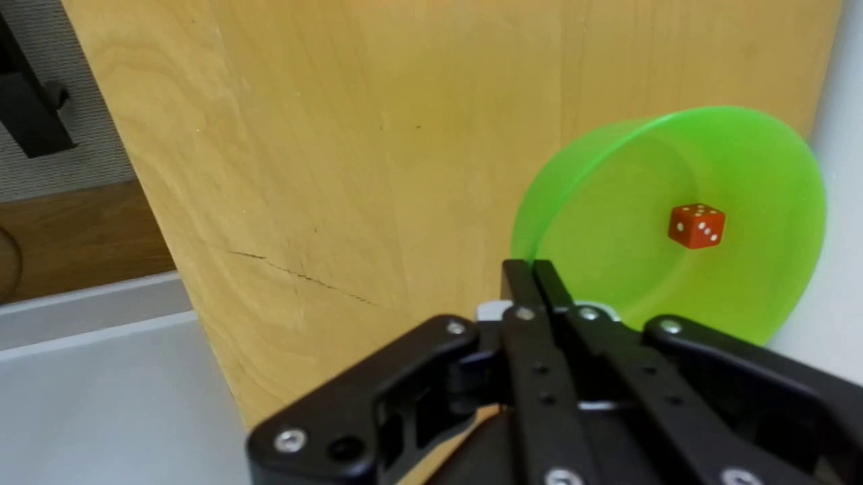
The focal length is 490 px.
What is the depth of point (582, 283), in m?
0.23
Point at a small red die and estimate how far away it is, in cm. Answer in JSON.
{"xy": [696, 226], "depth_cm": 22.1}
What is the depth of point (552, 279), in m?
0.15
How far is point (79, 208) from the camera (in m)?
1.03
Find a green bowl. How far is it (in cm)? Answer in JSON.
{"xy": [720, 157], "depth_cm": 20.4}
